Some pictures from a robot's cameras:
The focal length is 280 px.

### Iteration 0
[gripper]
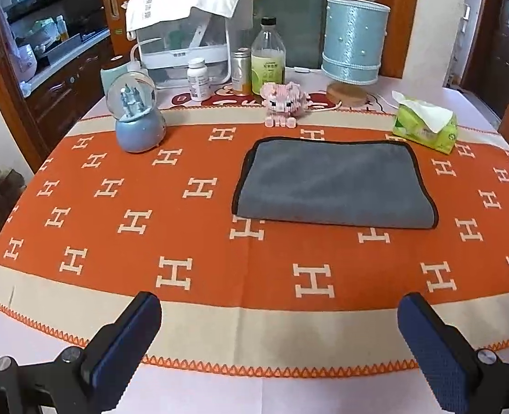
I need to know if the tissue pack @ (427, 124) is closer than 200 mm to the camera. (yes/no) no
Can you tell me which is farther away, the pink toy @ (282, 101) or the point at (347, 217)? the pink toy @ (282, 101)

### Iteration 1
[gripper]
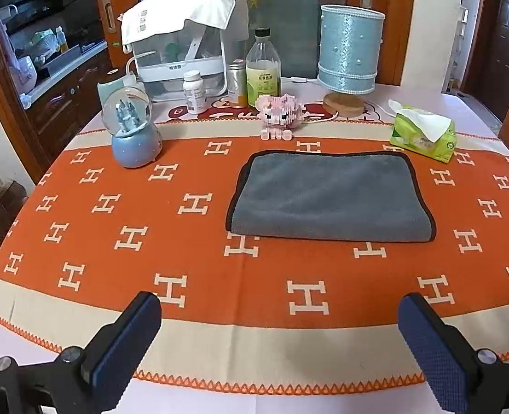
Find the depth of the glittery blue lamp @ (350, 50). 479 mm
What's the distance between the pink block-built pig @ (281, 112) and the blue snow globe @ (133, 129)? 277 mm
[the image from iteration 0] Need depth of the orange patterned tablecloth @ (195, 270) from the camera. 344 mm
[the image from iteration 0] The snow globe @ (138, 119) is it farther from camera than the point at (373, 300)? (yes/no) yes

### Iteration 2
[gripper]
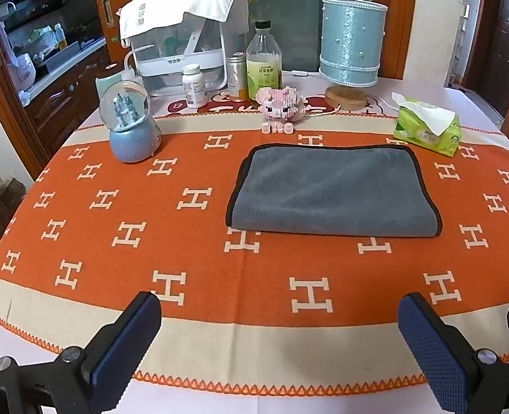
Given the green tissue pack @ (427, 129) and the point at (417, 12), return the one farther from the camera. the point at (417, 12)
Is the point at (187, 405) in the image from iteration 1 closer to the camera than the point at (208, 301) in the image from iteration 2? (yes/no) yes
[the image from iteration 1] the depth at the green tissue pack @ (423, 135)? 454 mm
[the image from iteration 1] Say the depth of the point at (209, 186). 465 mm
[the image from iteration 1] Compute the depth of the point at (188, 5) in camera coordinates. 511 mm
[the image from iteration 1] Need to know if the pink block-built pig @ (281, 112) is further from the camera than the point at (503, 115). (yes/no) no
